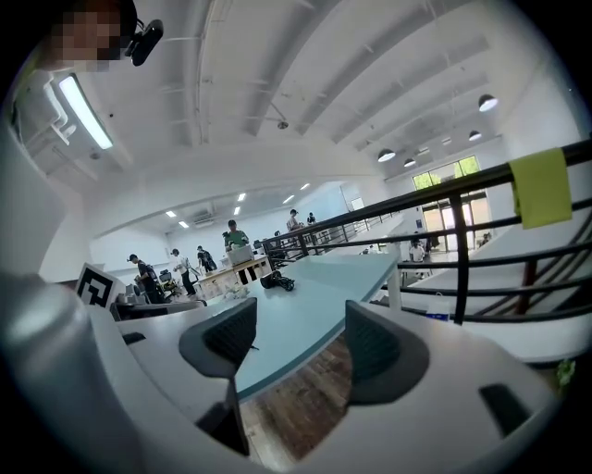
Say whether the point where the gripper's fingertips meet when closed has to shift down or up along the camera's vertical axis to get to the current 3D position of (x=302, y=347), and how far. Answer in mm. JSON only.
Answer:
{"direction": "down", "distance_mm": 215}

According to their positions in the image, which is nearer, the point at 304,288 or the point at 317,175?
the point at 304,288

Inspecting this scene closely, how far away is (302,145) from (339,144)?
1710 millimetres

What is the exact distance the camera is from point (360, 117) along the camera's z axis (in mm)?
3251

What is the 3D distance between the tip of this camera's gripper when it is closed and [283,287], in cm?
61.0

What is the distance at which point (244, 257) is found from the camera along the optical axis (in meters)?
2.303

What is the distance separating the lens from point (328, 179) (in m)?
4.174

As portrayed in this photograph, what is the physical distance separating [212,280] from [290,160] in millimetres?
3257

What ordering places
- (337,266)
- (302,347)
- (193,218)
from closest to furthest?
(302,347)
(337,266)
(193,218)

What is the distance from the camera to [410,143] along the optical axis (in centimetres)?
433.7

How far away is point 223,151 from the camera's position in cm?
261.9

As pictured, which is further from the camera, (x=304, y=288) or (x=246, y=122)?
(x=246, y=122)

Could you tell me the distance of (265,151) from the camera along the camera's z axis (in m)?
3.122

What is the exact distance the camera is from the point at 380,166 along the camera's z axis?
19.195 feet

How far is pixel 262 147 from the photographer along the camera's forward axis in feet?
10.170

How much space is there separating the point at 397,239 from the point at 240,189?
282.6cm

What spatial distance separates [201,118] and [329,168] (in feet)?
11.726

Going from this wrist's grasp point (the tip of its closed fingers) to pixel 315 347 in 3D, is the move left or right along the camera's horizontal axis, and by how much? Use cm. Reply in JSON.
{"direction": "right", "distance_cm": 5.1}

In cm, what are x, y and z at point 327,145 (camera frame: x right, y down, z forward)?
(102.8, -297.9, 425.1)

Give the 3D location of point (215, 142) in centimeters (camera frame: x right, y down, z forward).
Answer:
(-183.5, -205.3, 255.4)

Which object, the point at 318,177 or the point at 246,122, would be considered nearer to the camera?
the point at 246,122

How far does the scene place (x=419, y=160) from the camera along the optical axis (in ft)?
14.418

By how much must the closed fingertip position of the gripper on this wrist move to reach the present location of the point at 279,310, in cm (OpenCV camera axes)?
(-5.9, 23.4, 37.3)

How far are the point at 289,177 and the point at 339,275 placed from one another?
316.2 cm

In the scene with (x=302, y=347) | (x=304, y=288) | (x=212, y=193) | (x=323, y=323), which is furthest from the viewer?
(x=212, y=193)

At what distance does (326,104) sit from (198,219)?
6.256m

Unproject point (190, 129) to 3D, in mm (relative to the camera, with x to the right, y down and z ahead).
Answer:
(-1925, -1867, 1779)
